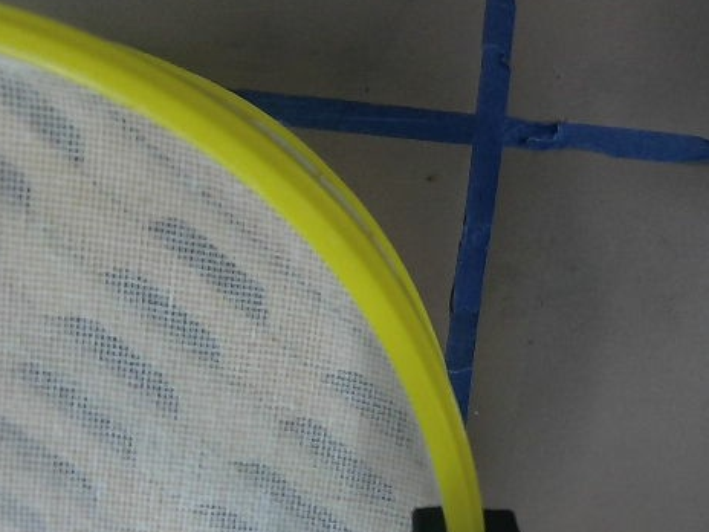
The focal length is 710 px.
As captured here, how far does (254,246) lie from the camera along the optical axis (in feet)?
0.489

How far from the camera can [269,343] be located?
6.06 inches

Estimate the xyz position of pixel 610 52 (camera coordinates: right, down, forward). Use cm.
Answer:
(8.4, -7.0, 23.1)

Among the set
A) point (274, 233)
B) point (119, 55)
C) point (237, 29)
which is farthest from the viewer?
point (237, 29)

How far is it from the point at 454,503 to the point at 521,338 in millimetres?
124

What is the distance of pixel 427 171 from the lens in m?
0.236

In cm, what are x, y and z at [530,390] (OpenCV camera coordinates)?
(6.4, 4.5, 25.1)

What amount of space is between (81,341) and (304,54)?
118mm

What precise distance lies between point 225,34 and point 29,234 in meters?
0.104

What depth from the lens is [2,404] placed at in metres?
0.160

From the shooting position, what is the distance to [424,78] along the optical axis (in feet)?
0.757

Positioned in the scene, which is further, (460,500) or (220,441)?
(220,441)

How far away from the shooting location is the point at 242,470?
15.9cm

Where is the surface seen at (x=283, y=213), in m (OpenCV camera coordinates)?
(-0.012, -0.009, 0.125)

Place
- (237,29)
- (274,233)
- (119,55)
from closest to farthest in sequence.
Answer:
(119,55) → (274,233) → (237,29)

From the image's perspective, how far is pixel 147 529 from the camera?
0.536 feet

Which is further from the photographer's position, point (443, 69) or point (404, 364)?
point (443, 69)

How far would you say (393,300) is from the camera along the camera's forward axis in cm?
12.7

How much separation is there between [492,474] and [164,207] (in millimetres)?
166

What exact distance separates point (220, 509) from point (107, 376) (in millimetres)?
39

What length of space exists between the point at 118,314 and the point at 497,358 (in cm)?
13.9

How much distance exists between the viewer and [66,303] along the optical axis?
154 millimetres

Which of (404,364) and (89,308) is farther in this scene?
(89,308)
